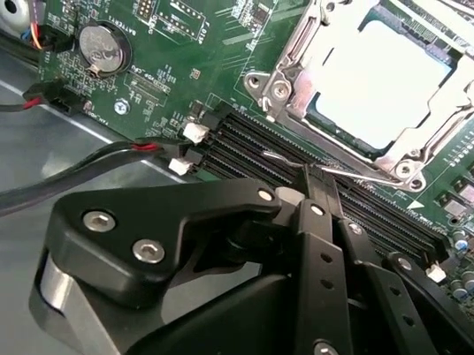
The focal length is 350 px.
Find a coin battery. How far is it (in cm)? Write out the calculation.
Position in the image: (100, 49)
Opposite edges: (83, 58), (126, 36)
Apparent size = √((126 − 83)² + (58 − 36)²) = 48 px
True size ≈ 2.3 cm
Distance from the camera = focal length × true size ÷ apparent size = 350 × 2.3 ÷ 48 = 16.8 cm
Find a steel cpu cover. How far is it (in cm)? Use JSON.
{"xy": [305, 53], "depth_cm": 14.4}
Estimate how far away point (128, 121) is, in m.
0.180
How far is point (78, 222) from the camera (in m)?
0.070
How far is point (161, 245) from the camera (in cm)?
7.5
